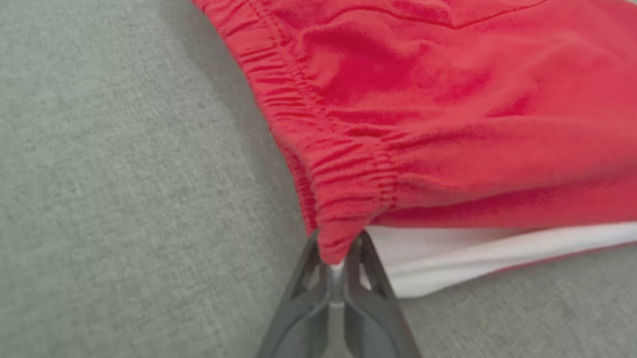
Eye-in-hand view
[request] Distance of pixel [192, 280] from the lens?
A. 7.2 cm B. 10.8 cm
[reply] B
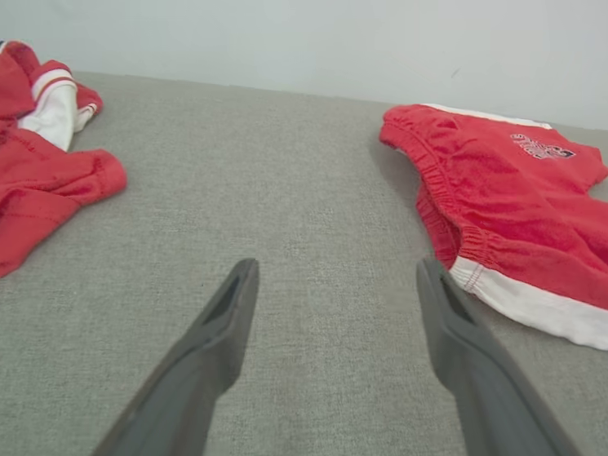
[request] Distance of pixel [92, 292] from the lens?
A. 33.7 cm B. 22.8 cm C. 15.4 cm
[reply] B
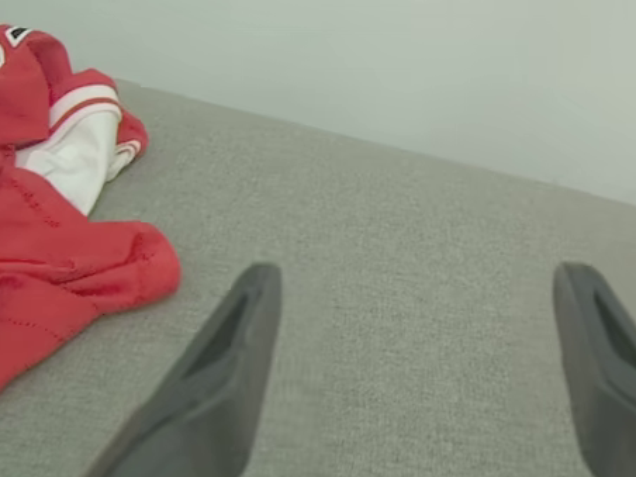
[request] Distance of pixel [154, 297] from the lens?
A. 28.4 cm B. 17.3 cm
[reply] A
